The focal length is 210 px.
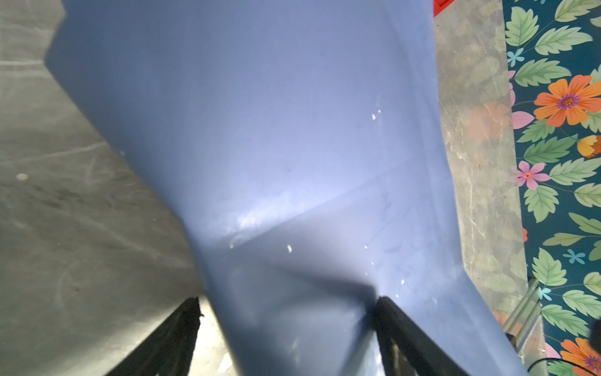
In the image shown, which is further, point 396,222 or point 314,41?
point 396,222

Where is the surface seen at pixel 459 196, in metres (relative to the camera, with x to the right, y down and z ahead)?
(0.238, 0.008, 0.293)

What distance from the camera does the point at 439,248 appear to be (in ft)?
0.387

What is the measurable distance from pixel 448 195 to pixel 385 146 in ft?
0.228

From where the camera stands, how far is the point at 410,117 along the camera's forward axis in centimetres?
9.0

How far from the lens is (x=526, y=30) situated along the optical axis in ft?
1.469

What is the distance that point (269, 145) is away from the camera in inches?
2.37

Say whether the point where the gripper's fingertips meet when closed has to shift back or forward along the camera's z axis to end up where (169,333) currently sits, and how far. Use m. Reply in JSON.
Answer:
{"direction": "back", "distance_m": 0.020}

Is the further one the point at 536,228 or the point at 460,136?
the point at 536,228

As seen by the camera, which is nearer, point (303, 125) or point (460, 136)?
point (303, 125)

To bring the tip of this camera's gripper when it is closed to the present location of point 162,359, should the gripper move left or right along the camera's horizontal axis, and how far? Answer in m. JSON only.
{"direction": "left", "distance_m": 0.041}

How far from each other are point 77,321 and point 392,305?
144mm

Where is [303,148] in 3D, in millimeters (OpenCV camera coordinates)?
(4, -12, 65)

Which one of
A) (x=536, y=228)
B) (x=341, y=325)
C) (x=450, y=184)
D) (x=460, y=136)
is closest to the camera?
(x=341, y=325)

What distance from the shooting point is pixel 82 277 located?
100mm

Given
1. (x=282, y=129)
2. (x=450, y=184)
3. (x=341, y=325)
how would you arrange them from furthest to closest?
1. (x=450, y=184)
2. (x=341, y=325)
3. (x=282, y=129)

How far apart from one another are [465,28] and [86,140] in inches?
18.58

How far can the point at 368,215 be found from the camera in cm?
8.4

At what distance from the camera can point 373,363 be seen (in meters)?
0.090

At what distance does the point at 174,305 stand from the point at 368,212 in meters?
0.115

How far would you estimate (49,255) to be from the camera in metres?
0.095

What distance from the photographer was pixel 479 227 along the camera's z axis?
0.323 m

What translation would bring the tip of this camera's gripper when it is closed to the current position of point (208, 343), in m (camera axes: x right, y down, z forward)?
(-0.048, 0.036, 0.033)

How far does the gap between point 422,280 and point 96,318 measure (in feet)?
0.543

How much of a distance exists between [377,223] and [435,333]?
0.077m

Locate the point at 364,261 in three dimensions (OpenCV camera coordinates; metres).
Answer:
(0.031, 0.027, 0.086)

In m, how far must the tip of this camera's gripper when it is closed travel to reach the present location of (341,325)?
0.024
